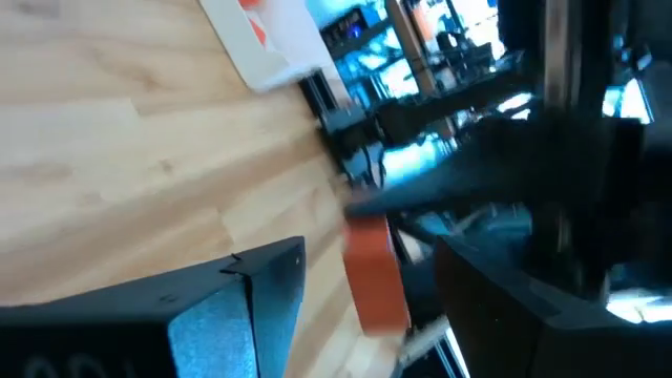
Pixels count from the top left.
Question: Am I right that the point at (603, 106) is closer to the camera than the point at (302, 104), or not? Return a boolean.
Answer: true

Question: Has the point at (210, 26) got more than 7.3 in of space between it and the camera? Return a boolean.
Answer: true

Question: What distance separates the point at (589, 50) from the camera?
Answer: ~4.4 in

Question: Compared with the point at (88, 278), is the point at (72, 48) closer to the camera? Return a boolean.
Answer: false

Question: Work out how far the point at (88, 278) is from the point at (603, 106).
Answer: ~12.7 in

Question: the depth at the point at (168, 261)?
Answer: ~12.0 in

